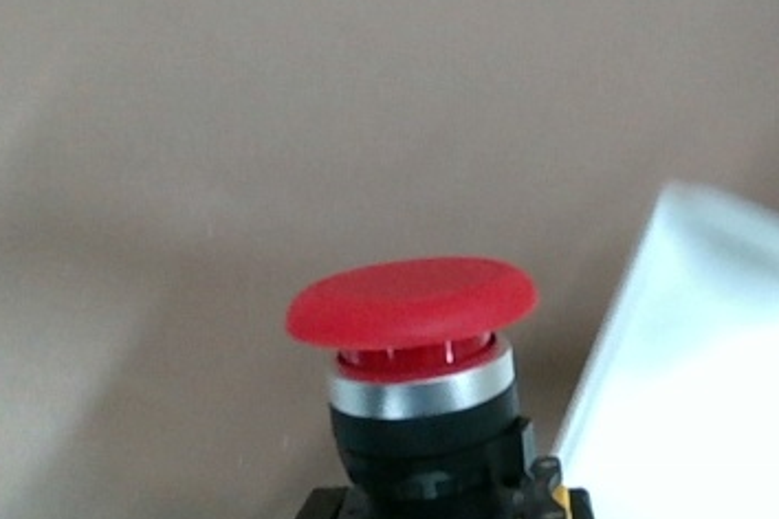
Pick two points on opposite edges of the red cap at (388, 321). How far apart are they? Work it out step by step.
True size ≈ 3.9 cm
Edge pixels: (292, 333), (532, 305)
Size in the image = √((532 − 292)² + (333 − 305)²) = 242 px
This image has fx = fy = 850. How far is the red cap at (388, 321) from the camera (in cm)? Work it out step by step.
Distance from the camera = focal length × true size ÷ size in the image = 850 × 3.9 ÷ 242 = 13.7 cm
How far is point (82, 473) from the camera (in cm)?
42.6
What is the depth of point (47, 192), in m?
0.39
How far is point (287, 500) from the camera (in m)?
0.42
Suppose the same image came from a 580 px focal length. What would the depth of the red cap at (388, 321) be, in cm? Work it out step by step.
Distance from the camera = focal length × true size ÷ size in the image = 580 × 3.9 ÷ 242 = 9.3 cm
